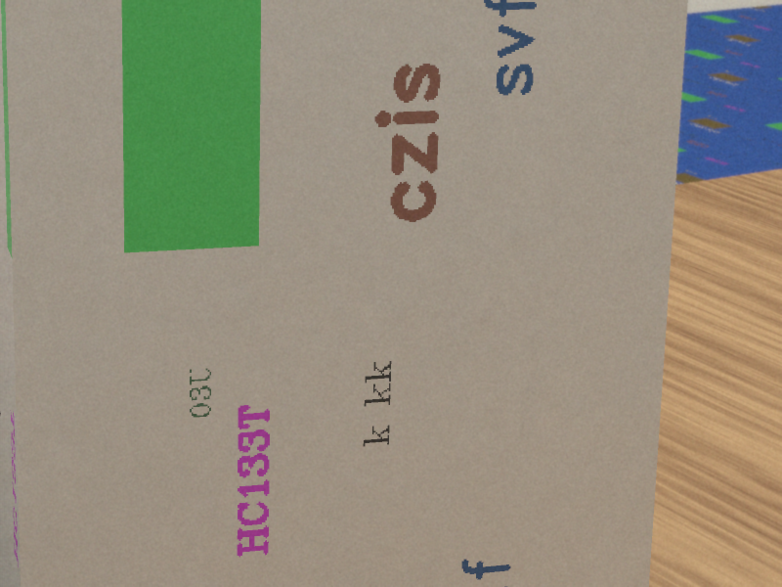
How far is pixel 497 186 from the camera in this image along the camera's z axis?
18.92 inches

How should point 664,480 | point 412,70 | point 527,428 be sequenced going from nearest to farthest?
point 412,70, point 527,428, point 664,480

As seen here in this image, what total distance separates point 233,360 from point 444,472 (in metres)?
0.056

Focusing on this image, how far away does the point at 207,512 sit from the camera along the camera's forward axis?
485 mm

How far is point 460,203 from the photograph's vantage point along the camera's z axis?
480mm

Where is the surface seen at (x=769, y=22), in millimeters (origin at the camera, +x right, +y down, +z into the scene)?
(1003, -718, 5924)

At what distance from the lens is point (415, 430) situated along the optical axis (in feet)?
1.617

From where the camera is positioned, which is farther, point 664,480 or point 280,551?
point 664,480

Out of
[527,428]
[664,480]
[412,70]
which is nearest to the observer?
[412,70]

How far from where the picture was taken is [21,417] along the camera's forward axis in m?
0.467

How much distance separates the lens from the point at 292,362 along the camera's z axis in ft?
1.575

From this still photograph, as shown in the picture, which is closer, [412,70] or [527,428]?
[412,70]

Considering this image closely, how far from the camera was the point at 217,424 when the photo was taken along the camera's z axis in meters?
0.480

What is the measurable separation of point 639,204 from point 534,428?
0.055 m

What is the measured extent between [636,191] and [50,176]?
0.420 ft

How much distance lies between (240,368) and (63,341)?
39 mm

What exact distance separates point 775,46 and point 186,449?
17.280 ft

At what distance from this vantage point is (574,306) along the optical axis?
1.622ft

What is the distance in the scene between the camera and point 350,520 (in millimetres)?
495

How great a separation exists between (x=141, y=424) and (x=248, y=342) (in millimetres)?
29

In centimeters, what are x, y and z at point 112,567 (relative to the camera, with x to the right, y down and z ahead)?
(-6.0, 5.9, 48.3)

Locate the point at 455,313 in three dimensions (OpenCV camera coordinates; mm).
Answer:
(14, 4, 487)
